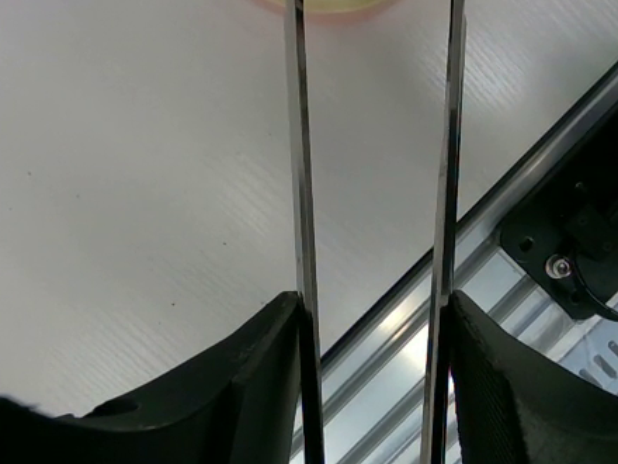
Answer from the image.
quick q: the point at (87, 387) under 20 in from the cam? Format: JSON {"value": true}
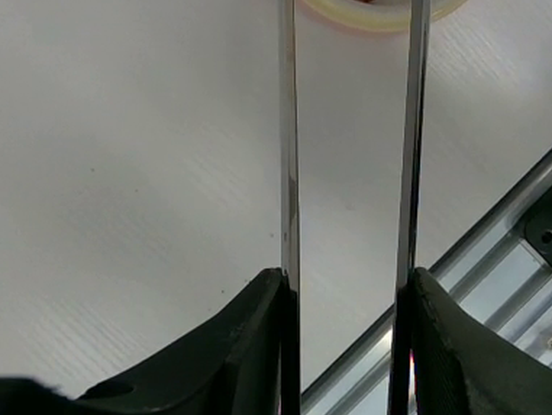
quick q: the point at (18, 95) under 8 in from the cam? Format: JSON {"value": false}
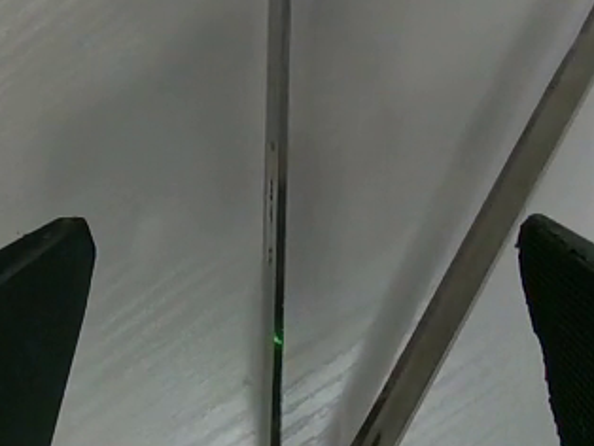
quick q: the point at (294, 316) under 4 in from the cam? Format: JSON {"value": false}
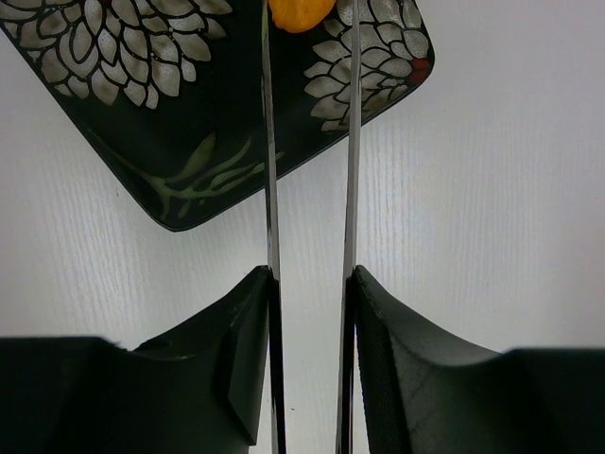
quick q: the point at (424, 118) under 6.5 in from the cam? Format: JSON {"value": false}
